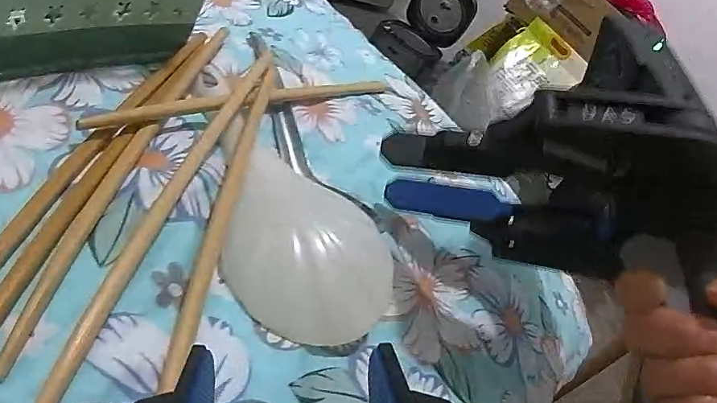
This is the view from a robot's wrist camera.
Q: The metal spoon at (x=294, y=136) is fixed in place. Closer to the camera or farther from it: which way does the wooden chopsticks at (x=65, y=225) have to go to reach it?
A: Farther.
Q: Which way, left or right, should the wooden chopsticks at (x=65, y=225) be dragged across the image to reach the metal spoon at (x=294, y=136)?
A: Right.
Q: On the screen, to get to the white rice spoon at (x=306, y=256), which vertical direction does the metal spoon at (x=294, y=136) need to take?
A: Down.
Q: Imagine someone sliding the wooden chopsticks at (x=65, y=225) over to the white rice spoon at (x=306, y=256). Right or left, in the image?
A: Right.
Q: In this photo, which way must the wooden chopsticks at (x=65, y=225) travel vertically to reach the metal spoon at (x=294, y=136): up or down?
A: Up.
